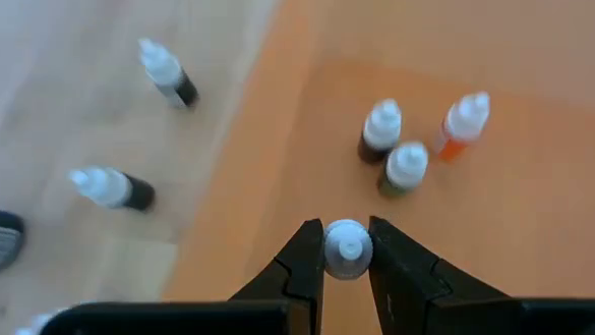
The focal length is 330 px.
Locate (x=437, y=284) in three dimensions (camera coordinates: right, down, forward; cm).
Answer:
(2.7, 2.3, 6.2)

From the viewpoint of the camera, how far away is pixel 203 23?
23.5cm

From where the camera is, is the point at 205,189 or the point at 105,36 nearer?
the point at 205,189

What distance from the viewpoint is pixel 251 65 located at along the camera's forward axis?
220 mm

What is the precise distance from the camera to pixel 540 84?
199 millimetres

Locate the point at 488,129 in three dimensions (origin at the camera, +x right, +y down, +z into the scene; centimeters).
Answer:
(11.4, -2.2, 19.1)

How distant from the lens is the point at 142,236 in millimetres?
187

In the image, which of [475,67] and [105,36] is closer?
[475,67]

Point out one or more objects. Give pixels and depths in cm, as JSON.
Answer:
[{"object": "food coloring bottle", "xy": [346, 247], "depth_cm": 8.9}]

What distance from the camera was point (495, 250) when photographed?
16.9 centimetres

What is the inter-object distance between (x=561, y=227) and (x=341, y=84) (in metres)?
0.148

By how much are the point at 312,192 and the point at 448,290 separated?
13.0cm

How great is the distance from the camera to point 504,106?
0.196 metres

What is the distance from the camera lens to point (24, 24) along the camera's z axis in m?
0.246

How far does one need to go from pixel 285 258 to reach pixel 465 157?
0.499 feet

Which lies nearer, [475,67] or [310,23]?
[475,67]

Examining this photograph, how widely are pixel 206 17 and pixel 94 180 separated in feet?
0.465

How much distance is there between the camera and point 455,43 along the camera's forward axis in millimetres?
214
